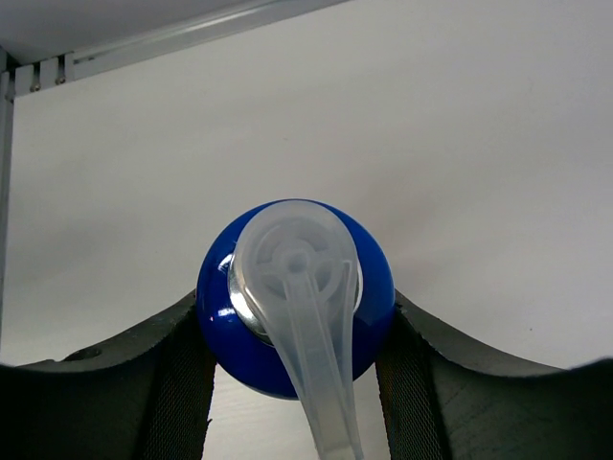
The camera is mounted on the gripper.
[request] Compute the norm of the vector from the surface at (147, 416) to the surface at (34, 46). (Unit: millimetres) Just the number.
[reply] 518
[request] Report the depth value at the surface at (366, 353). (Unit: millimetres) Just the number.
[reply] 99
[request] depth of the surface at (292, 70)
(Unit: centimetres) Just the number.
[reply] 34.5
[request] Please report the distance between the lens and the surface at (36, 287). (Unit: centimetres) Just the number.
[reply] 30.8
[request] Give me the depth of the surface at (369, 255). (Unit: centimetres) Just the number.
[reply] 10.4
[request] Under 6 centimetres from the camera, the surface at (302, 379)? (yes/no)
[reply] no
